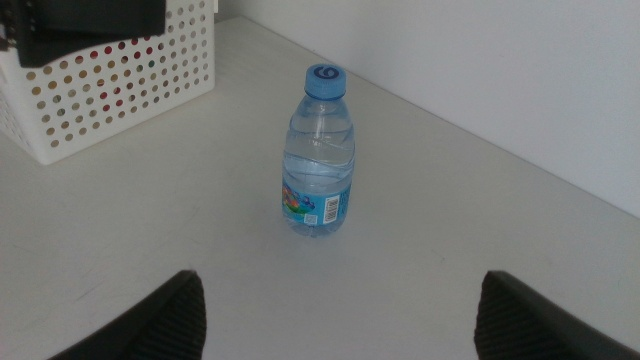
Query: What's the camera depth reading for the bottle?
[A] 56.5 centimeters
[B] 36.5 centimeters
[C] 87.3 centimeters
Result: B
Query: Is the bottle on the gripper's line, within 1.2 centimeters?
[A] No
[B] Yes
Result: A
